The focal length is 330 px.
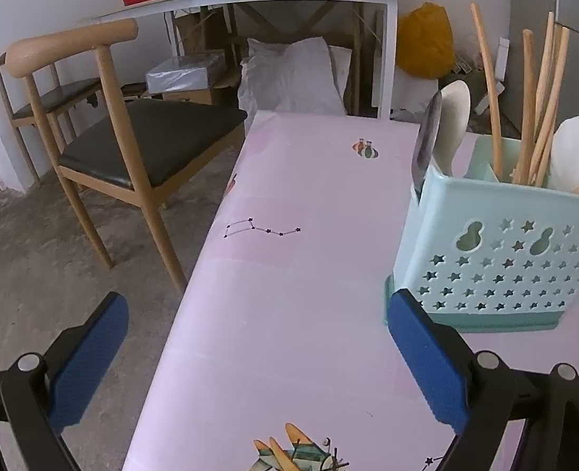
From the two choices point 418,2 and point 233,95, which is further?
point 418,2

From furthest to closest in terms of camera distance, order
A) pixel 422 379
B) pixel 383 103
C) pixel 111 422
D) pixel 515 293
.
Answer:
pixel 383 103 > pixel 111 422 > pixel 515 293 > pixel 422 379

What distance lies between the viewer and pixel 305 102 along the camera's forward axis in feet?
4.84

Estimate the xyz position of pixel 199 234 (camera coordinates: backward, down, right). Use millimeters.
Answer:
(-1051, -1, -298)

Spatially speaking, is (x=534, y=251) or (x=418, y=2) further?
(x=418, y=2)

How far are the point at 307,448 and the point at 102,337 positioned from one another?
0.16m

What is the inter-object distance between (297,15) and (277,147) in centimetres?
162.3

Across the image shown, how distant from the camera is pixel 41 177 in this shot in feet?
4.34

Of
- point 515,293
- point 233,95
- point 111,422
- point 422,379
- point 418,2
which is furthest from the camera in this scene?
point 418,2

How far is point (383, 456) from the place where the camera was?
17.4cm

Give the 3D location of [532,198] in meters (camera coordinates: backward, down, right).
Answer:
(-0.148, -0.017, 0.143)

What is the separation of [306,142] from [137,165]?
0.28 m

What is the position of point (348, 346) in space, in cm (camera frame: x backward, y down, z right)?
(-23.9, 8.6, 4.7)

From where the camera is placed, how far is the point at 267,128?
1.710 feet

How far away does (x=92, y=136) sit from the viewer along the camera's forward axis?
0.68 metres

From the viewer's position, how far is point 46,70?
45.17 inches

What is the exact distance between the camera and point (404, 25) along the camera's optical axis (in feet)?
4.45

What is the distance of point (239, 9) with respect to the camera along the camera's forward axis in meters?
1.73

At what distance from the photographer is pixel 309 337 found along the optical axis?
9.68 inches

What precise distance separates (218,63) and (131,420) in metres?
1.40

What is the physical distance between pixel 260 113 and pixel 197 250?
559 millimetres

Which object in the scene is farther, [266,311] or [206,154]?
[206,154]

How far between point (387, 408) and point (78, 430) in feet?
2.46
